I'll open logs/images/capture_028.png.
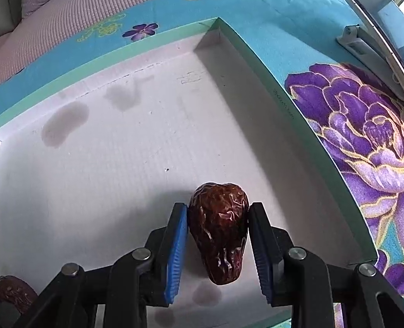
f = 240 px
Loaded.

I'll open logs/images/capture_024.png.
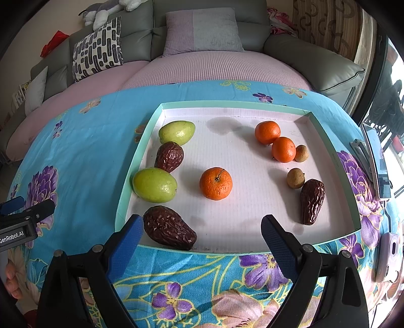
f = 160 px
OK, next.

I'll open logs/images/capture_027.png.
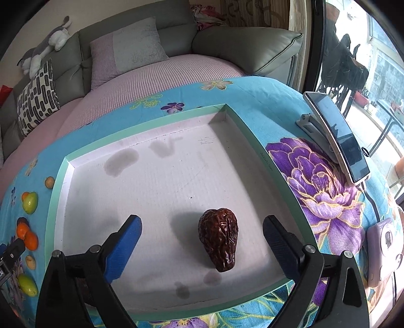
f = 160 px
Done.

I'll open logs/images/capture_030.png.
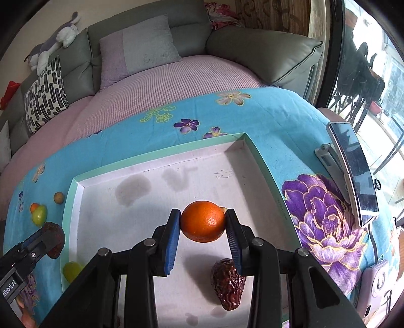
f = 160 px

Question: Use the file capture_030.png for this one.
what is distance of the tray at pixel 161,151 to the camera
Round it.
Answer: 20 centimetres

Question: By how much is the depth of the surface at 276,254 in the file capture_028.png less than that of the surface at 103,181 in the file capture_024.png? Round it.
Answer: 12 centimetres

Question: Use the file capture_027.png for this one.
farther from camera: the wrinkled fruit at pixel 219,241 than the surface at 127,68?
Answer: no

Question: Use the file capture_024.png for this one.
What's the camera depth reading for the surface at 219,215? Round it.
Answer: 16 centimetres

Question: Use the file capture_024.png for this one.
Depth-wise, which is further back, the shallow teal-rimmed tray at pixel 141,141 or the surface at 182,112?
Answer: the surface at 182,112

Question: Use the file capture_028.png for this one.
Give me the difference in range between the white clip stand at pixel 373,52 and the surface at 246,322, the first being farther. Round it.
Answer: 7 centimetres

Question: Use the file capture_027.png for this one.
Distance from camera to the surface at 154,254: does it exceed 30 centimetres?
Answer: no

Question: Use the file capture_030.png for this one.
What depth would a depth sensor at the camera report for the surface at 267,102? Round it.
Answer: 30 centimetres

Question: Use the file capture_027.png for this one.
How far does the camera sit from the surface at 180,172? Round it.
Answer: 18 centimetres

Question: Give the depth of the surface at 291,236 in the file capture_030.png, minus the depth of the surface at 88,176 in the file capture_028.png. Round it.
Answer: -4 centimetres

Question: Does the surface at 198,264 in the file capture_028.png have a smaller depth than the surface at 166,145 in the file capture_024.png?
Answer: yes

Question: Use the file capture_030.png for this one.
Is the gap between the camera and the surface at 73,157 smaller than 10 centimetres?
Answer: no

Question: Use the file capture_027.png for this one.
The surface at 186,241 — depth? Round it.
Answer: 14 centimetres

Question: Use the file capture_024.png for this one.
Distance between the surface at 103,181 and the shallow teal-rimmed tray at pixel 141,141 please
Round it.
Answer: 9 centimetres

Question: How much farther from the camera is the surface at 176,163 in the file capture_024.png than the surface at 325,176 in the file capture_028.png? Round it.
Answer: 6 centimetres

